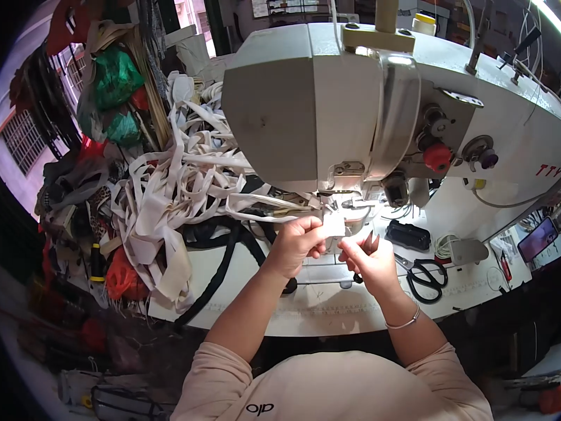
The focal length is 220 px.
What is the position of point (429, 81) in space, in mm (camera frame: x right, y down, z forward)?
(91, -82, 93)

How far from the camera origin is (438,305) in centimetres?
35.2

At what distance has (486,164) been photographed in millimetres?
127

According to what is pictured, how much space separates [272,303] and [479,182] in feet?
1.268

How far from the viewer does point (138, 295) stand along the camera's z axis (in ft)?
1.605

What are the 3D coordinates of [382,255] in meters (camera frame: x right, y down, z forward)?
(0.141, 0.064, 0.275)

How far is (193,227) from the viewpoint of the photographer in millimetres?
542

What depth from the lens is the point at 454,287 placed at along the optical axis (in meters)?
0.361

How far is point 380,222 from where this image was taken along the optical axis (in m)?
0.470

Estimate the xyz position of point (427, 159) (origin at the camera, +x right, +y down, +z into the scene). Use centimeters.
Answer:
(10.5, -3.7, 12.5)

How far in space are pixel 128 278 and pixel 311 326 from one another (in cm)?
49.0

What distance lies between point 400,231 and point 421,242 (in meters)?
0.060

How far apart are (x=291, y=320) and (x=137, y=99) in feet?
2.464

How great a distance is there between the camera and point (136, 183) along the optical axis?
0.527m

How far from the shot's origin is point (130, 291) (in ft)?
1.567

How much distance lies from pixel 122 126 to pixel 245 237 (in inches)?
20.61

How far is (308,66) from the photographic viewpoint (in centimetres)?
10.7
